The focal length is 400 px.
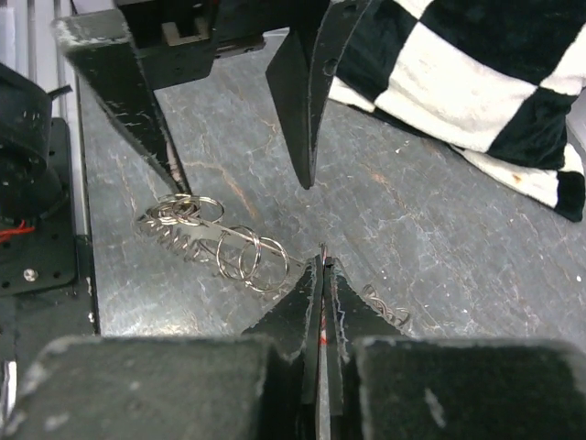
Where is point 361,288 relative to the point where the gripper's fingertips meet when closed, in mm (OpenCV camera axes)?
(64, 58, 282)

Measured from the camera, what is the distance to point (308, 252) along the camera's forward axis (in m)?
0.442

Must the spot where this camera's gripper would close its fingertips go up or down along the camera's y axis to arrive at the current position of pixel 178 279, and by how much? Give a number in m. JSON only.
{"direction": "down", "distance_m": 0.042}

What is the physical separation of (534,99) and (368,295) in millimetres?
307

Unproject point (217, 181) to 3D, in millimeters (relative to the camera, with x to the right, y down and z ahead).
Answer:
(-86, -44, 467)

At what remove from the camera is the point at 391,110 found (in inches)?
20.71

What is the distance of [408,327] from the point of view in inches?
16.47

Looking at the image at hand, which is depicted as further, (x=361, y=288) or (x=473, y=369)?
(x=361, y=288)

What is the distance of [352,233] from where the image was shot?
1.511ft

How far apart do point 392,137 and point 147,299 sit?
36.5 centimetres

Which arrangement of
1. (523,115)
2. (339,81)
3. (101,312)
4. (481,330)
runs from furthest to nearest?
(339,81), (523,115), (481,330), (101,312)

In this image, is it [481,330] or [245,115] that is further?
[245,115]

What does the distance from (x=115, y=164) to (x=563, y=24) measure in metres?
0.510

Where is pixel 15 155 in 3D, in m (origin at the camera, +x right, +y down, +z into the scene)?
(-0.211, -0.049, 0.320)

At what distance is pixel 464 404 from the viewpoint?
0.029m

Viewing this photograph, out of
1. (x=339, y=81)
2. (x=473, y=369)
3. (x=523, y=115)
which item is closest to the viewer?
(x=473, y=369)

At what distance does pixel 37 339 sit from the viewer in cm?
36.6

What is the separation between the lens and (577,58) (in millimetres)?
418

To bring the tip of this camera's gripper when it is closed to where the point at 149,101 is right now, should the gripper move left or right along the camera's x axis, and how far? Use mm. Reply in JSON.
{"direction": "left", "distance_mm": 68}

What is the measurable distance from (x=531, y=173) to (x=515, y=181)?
0.033 m

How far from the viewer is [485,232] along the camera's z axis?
48.8cm

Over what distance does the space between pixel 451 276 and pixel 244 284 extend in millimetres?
240

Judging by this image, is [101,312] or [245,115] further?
[245,115]

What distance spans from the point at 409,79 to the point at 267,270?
0.298 m

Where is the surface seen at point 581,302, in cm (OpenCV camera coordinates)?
(36.2, 10.4, 46.1)

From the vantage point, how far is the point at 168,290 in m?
0.403

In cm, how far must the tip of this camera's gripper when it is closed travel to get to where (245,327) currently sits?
26.9
